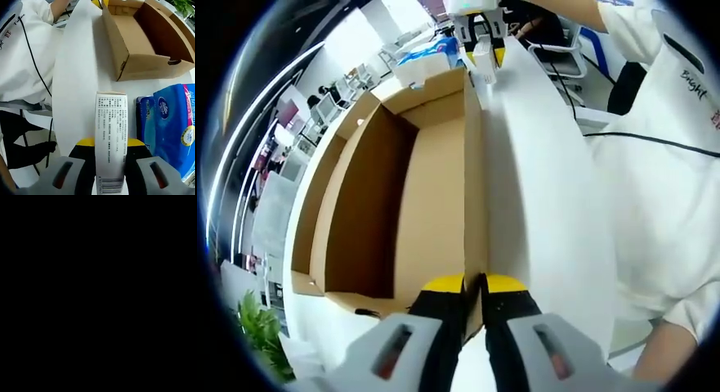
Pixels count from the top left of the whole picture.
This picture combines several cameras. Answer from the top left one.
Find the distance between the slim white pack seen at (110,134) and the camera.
6.2 centimeters.
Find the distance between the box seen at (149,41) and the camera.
17.9 centimeters.
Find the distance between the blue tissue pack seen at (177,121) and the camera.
4.5 centimeters.
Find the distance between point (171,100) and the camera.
5.4 centimeters.
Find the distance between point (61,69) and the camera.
17.9 centimeters.
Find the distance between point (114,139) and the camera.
6.0 centimeters.
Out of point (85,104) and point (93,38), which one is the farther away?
Point (93,38).
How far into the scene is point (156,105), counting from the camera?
8.2 centimeters.
